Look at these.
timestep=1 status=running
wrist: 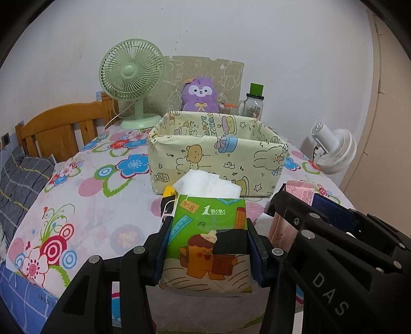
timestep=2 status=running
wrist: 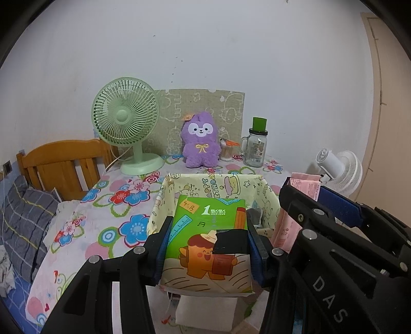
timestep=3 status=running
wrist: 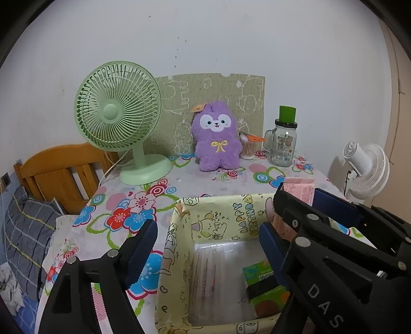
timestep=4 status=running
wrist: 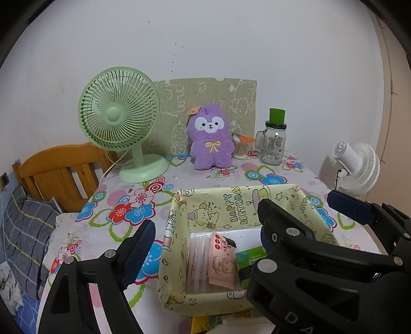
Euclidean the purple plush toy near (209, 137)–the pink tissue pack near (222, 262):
350 mm
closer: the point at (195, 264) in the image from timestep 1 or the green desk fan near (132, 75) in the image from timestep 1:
The point at (195, 264) in the image from timestep 1
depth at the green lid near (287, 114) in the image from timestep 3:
382 mm
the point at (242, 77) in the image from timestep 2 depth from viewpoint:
541 mm
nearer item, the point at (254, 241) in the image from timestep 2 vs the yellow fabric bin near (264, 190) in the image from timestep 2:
The point at (254, 241) in the image from timestep 2
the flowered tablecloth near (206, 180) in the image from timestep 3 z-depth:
412 mm
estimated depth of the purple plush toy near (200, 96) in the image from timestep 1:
526 mm
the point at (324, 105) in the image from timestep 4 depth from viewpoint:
524 mm
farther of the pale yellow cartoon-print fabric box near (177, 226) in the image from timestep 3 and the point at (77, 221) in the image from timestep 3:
The point at (77, 221) in the image from timestep 3
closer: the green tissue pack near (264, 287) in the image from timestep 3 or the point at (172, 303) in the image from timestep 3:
The point at (172, 303) in the image from timestep 3
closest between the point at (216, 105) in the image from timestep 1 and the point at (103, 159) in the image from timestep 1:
The point at (103, 159) in the image from timestep 1
